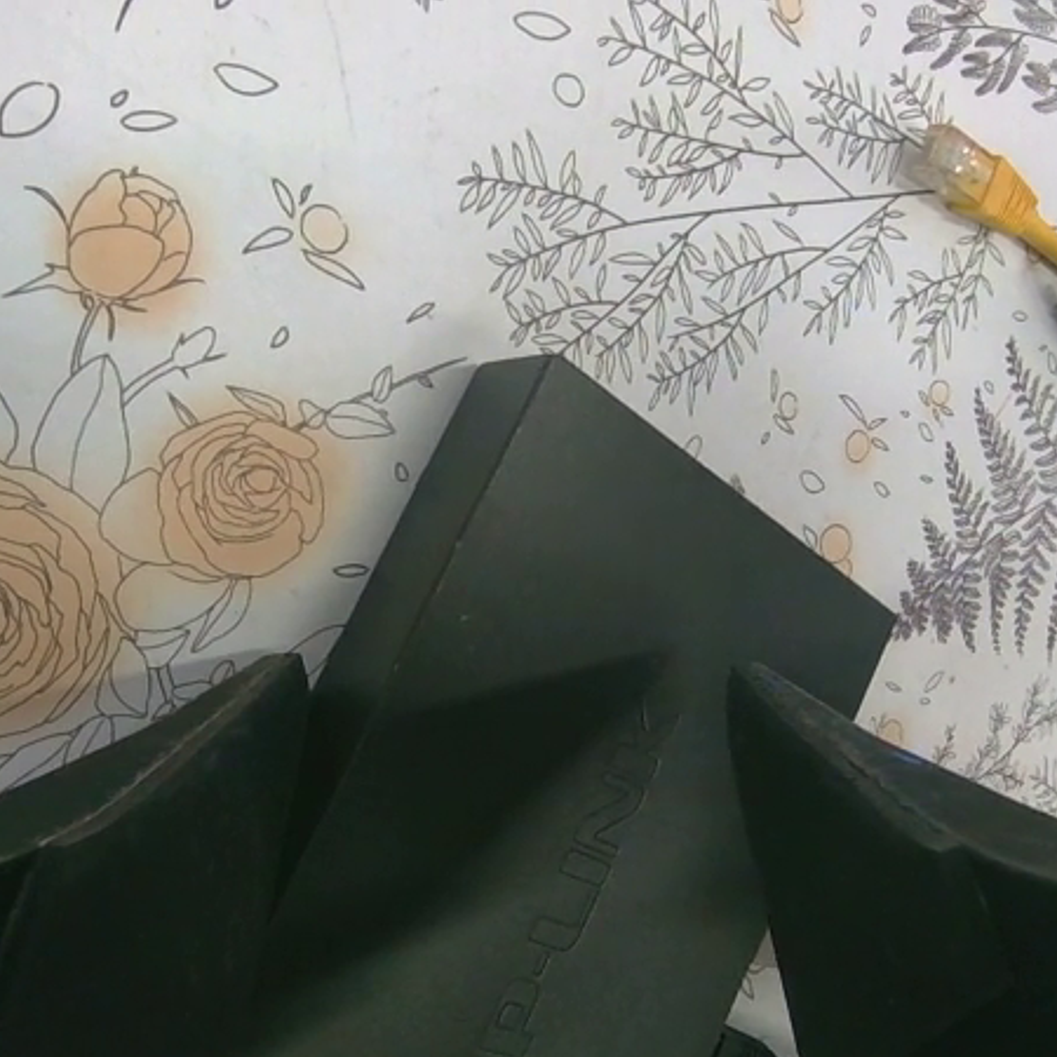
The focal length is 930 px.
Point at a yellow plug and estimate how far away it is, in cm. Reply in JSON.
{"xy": [978, 184], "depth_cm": 22.6}
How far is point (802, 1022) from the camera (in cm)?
10.9
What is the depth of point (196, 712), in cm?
11.4
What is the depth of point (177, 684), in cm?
14.3
